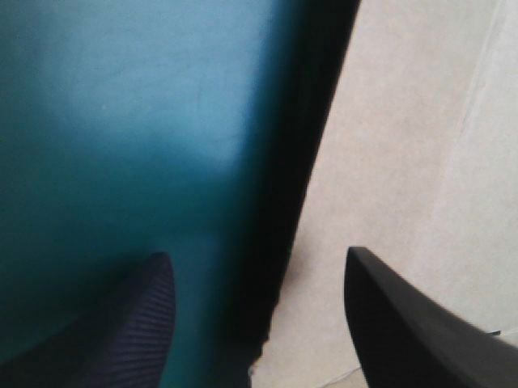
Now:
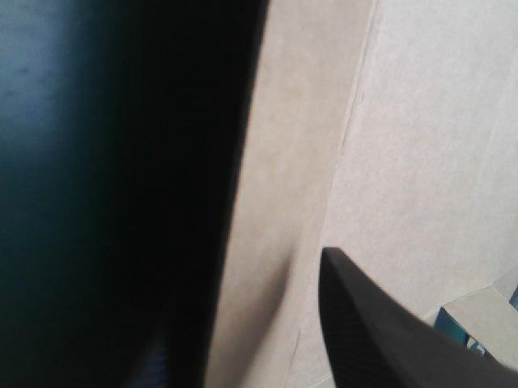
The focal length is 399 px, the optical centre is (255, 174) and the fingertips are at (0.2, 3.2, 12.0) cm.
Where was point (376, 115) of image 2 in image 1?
[494, 104]
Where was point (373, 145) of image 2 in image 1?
[491, 131]
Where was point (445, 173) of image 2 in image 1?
out of view
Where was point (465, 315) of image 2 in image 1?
out of view
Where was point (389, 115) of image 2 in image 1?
[504, 107]
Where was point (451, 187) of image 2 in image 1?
out of view
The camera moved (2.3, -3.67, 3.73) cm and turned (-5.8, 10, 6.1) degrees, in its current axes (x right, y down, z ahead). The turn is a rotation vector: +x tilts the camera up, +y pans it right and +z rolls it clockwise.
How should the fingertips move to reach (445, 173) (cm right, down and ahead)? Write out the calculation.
In image 1: out of view, so can't triangulate
Estimated depth: about 22.4 cm
Right of the camera: about 10.5 cm
Down from the camera: about -0.1 cm
Offset = (right, down, depth) - fingertips = (10.5, -0.1, 22.4) - (0.2, 3.2, 12.0) = (10.3, -3.3, 10.4) cm
Between the fingers? no
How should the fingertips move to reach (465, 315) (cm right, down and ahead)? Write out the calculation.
In image 1: out of view, so can't triangulate
Estimated depth: about 30.7 cm
Right of the camera: about 15.9 cm
Down from the camera: about 10.7 cm
Offset = (right, down, depth) - fingertips = (15.9, 10.7, 30.7) - (0.2, 3.2, 12.0) = (15.7, 7.5, 18.7) cm
Between the fingers? no
